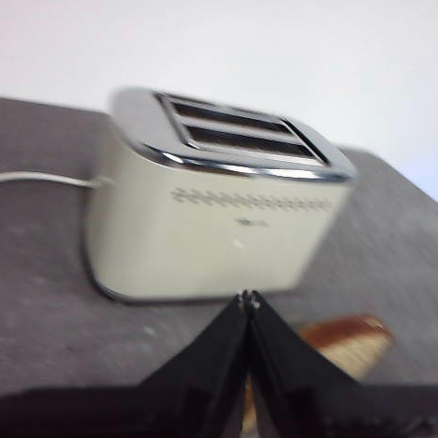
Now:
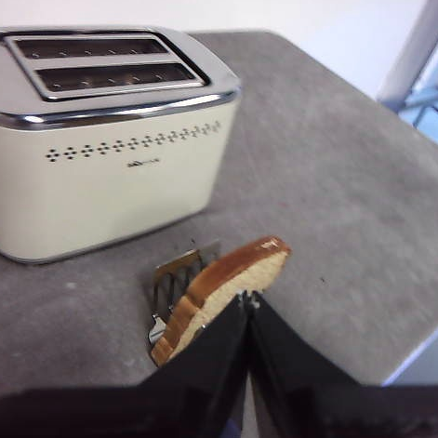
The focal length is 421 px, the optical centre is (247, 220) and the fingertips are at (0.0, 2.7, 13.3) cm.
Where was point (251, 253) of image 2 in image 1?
[353, 325]
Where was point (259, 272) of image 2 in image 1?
[357, 355]
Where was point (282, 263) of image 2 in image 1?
[381, 354]
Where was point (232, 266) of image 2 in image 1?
[332, 331]
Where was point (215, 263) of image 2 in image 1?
[312, 326]
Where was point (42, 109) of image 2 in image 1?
[182, 151]
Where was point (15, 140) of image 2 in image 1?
[151, 172]
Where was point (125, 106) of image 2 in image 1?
[251, 165]
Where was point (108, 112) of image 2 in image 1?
[235, 168]
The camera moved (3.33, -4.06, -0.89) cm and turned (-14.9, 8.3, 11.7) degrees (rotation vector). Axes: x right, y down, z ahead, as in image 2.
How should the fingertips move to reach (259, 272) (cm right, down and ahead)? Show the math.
Match in image 1: (357, 355)
Lens distortion: small
With the camera's turn undone = (357, 355) rotated by (14.9, -8.3, -11.7) degrees = (303, 223)
Disparity in y = 223 - 272 = -49 px
Pixels from centre = 223 - 220 = 3 px
Depth = (focal length · move down - pixels from centre · move ahead) / disparity = (421 · (-4.06) - 3 · (-0.89)) / (-49) = (-1709.26 - (-2.67)) / (-49) = -1706.59 / (-49) = 34.8 cm
Right of the camera = (x - centre x) · depth / focal length = (259 - 247) · 34.8 / 421 = 1.0 cm
Down from the camera = (y - centre y) · depth / focal length = (272 - 220) · 34.8 / 421 = 4.3 cm
Offset = (right, down, depth) - fingertips = (1.0, 4.3, 34.8) - (0.0, 2.7, 13.3) = (1.0, 1.6, 21.5) cm
Between the fingers? no
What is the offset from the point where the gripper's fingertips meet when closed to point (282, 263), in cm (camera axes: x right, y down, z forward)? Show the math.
Match in image 1: (381, 354)
Lens distortion: small
With the camera's turn undone = (381, 354) rotated by (14.9, -8.3, -11.7) degrees = (324, 217)
Disparity in y = 217 - 263 = -46 px
Pixels from centre = 217 - 220 = -3 px
Depth = (focal length · move down - pixels from centre · move ahead) / disparity = (421 · (-4.06) - (-3) · (-0.89)) / (-46) = (-1709.26 - 2.67) / (-46) = -1711.93 / (-46) = 37.2 cm
Right of the camera = (x - centre x) · depth / focal length = (282 - 247) · 37.2 / 421 = 3.1 cm
Down from the camera = (y - centre y) · depth / focal length = (263 - 220) · 37.2 / 421 = 3.8 cm
Offset = (right, down, depth) - fingertips = (3.1, 3.8, 37.2) - (0.0, 2.7, 13.3) = (3.1, 1.1, 23.9) cm
Between the fingers? no
